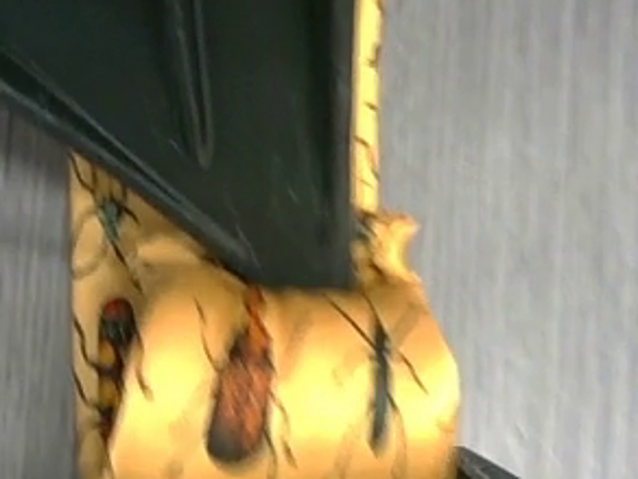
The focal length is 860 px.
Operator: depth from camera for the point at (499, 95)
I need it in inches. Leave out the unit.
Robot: 7.2
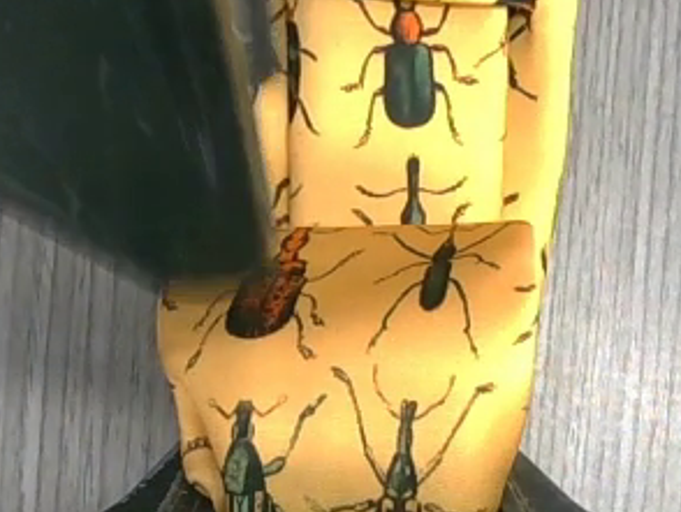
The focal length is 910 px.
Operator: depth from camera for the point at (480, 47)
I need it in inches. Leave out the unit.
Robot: 5.7
